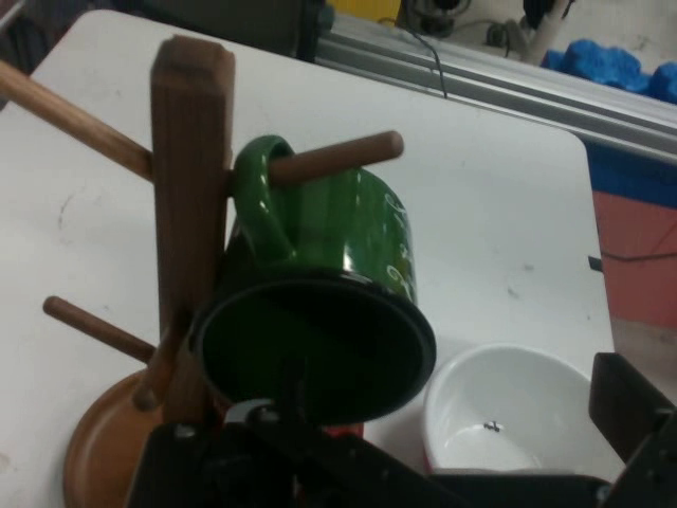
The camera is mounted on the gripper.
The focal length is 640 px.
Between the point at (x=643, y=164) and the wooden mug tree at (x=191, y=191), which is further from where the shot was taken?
the point at (x=643, y=164)
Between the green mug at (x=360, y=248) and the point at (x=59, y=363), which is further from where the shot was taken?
the point at (x=59, y=363)
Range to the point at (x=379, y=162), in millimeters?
207 millimeters
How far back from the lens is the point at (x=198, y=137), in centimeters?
19.6 centimeters
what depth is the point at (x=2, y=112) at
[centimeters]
61.1 centimeters
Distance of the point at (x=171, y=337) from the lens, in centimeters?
24.7 centimeters
